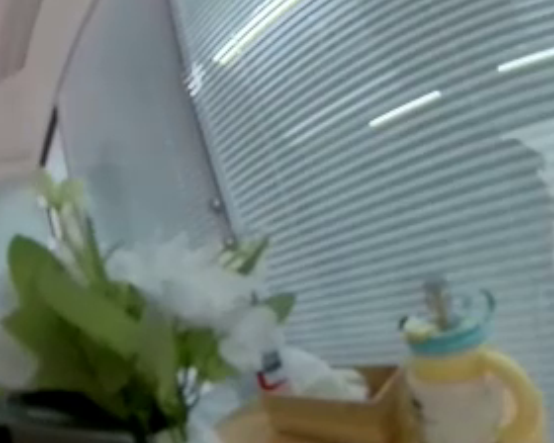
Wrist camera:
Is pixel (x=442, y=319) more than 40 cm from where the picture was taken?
No

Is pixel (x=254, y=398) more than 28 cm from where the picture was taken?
Yes

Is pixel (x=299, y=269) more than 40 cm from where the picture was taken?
Yes

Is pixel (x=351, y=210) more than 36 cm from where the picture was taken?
Yes

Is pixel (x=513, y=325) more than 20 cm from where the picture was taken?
Yes

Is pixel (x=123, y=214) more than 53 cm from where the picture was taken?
Yes

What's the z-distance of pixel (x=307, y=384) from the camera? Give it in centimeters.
I'd estimate 41.9 cm.

